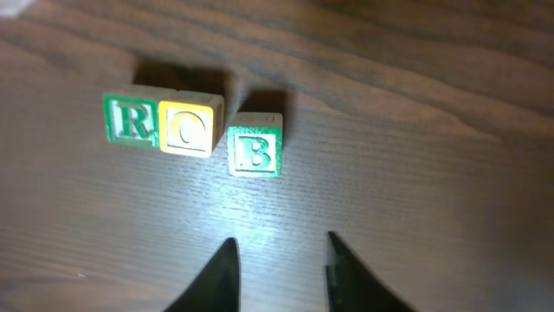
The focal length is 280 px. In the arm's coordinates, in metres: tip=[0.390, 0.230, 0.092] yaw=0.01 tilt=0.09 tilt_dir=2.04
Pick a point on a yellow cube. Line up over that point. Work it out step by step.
Yellow cube: pixel (189, 113)
Spot straight below the gripper: (279, 174)
Error right in the image ~ -0.049 m
Error up in the image ~ 0.034 m
Image right, in the arm's axes = (cos(yaw), sin(yaw)) = (cos(0.01), sin(0.01)) = (1.000, 0.010)
Image up, in the arm's axes = (-sin(yaw), cos(yaw)) = (-0.010, 1.000)
Move = error right * image right + error up * image up = -0.049 * (1.000, 0.010) + 0.034 * (-0.010, 1.000) = (-0.049, 0.034) m
Target = tip + move = (0.390, 0.230) + (-0.049, 0.034) = (0.341, 0.264) m
Distance to move = sqrt((-0.049)**2 + 0.034**2) = 0.060 m
Lined up already (within 0.02 m)? 0.060 >= 0.02, so no
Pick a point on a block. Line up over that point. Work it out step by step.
Block: pixel (254, 131)
Spot straight below the gripper: (279, 174)
Error right in the image ~ -0.014 m
Error up in the image ~ 0.025 m
Image right, in the arm's axes = (cos(yaw), sin(yaw)) = (cos(0.01), sin(0.01)) = (1.000, 0.010)
Image up, in the arm's axes = (-sin(yaw), cos(yaw)) = (-0.010, 1.000)
Move = error right * image right + error up * image up = -0.014 * (1.000, 0.010) + 0.025 * (-0.010, 1.000) = (-0.014, 0.025) m
Target = tip + move = (0.390, 0.230) + (-0.014, 0.025) = (0.376, 0.255) m
Distance to move = sqrt((-0.014)**2 + 0.025**2) = 0.029 m
Lined up already (within 0.02 m)? 0.029 >= 0.02, so no
